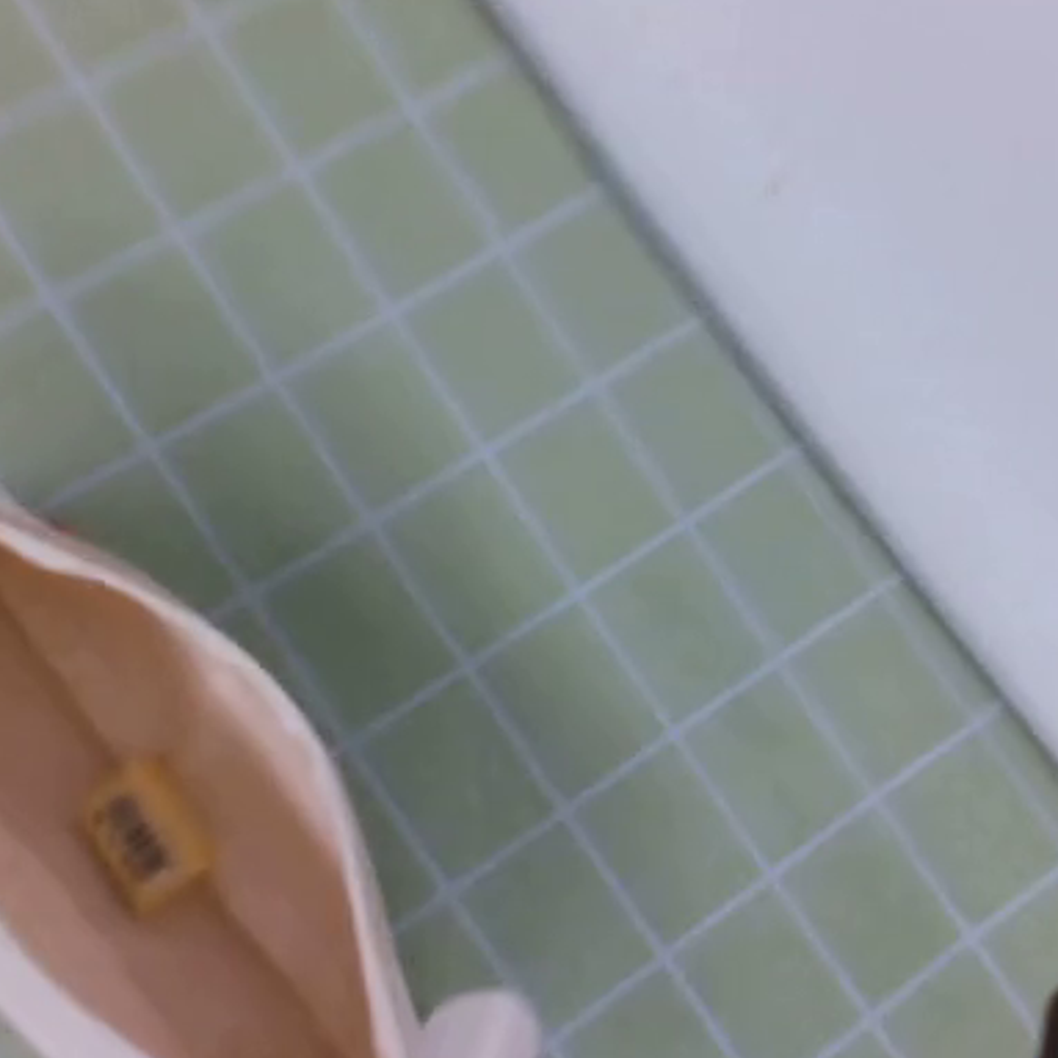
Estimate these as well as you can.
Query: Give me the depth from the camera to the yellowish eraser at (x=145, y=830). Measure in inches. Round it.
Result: I'd estimate 17 inches.
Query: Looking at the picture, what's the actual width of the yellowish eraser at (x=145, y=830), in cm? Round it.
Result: The yellowish eraser at (x=145, y=830): about 3 centimetres.
